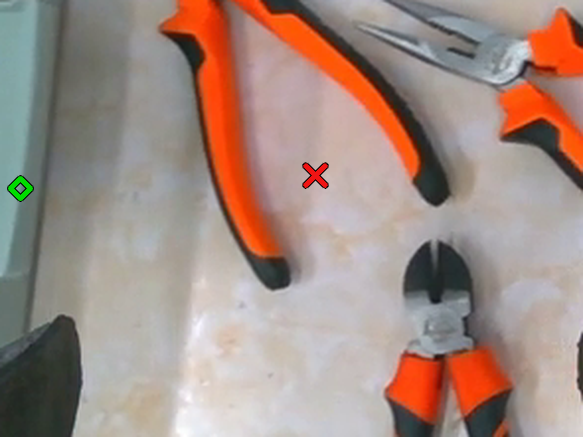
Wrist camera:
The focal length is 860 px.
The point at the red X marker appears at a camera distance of 34.0 centimetres.
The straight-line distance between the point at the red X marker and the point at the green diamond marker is 11.8 centimetres.
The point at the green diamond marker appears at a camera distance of 26.8 centimetres.
